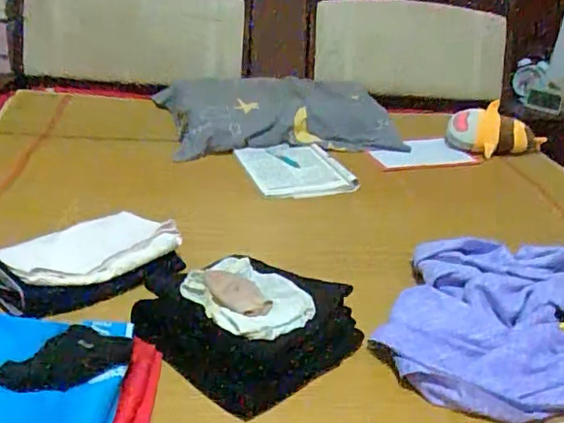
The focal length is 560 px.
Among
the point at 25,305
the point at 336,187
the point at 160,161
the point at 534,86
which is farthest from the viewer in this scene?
the point at 534,86

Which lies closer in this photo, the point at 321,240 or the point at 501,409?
the point at 501,409

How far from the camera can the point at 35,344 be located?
2.165 ft

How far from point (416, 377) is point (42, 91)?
1.260 metres

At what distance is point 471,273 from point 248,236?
23.25 inches

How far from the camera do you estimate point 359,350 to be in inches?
30.44

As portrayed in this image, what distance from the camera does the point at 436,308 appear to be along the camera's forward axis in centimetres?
81.3

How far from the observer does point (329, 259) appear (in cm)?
128.6

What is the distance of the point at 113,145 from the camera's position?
1.391 meters

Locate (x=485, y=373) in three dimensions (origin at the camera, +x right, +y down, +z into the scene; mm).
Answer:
(257, 204, 698)

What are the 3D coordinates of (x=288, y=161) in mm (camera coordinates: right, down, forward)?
(17, -123, 1392)

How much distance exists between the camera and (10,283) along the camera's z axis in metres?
0.809

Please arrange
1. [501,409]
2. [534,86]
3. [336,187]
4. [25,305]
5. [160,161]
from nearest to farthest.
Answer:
[501,409] < [25,305] < [336,187] < [160,161] < [534,86]

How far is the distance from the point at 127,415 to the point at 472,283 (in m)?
0.520

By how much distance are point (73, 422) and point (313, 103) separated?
3.416ft

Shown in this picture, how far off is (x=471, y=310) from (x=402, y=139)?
2.676 feet

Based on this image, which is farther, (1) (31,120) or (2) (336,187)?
(1) (31,120)

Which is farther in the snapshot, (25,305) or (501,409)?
(25,305)

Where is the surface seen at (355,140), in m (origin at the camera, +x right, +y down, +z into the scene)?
(0.197, -0.190, 1.493)

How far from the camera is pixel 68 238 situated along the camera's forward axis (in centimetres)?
92.3

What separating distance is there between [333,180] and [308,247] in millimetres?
168

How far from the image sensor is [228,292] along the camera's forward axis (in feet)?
2.465

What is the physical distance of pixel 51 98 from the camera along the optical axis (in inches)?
57.84
